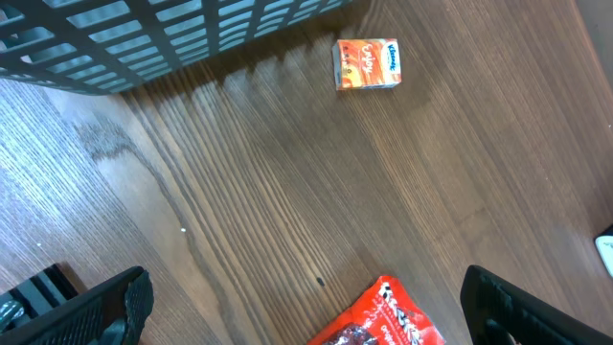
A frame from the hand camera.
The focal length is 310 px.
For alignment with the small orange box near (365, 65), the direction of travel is right.
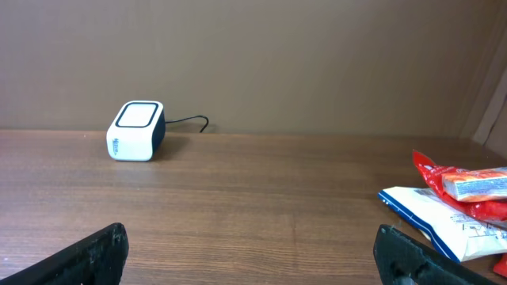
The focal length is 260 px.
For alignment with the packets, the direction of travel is right.
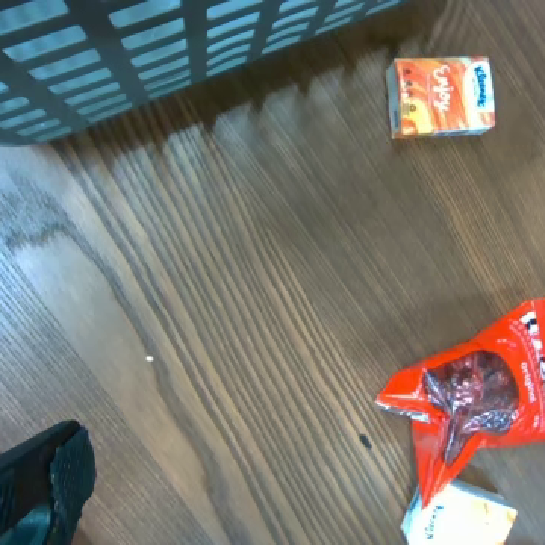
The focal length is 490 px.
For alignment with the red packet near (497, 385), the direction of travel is right.
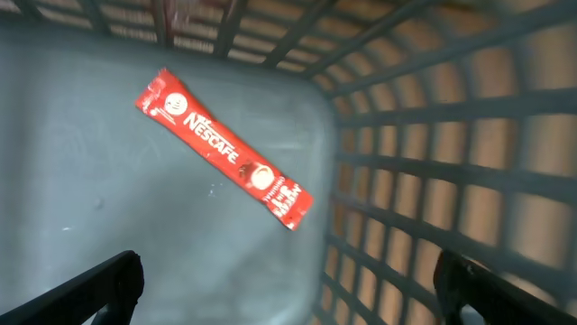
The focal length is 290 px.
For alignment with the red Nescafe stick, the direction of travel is left.
